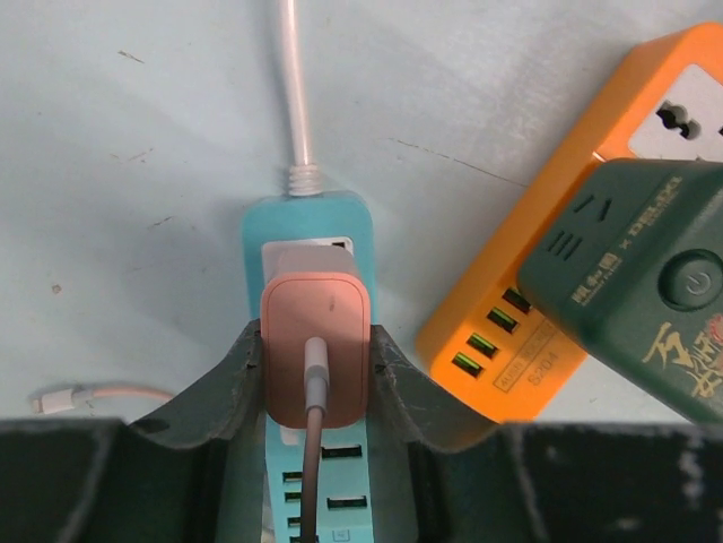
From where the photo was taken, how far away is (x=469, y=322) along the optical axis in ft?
0.611

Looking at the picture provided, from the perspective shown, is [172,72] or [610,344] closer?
[610,344]

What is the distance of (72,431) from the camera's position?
0.032 metres

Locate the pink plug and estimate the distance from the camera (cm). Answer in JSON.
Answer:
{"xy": [315, 311], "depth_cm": 12.0}

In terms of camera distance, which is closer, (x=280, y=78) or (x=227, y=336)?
(x=280, y=78)

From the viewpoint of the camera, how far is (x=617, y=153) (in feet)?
0.572

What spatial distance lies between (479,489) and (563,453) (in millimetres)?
13

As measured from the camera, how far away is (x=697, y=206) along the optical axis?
0.119 m

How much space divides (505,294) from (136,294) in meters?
0.155

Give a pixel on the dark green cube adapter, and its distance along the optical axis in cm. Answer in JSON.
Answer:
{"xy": [660, 294], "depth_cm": 12.3}

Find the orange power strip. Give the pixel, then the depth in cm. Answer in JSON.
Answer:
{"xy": [569, 160], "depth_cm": 18.7}

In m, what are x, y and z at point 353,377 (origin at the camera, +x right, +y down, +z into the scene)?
(-0.002, 0.027, 0.124)

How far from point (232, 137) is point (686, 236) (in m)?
0.157

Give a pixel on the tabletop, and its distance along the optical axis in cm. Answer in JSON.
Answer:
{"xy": [16, 170], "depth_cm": 19.3}

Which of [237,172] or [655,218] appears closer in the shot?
[655,218]

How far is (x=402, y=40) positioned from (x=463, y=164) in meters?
0.055

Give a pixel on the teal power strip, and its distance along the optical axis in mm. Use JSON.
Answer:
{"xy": [304, 221], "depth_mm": 174}

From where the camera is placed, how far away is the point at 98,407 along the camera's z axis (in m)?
0.218

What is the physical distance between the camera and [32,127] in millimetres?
190

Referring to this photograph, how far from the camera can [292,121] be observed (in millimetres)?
194

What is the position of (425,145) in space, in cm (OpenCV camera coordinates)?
(2.6, -5.1, 20.1)

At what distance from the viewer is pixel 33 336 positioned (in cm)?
20.9
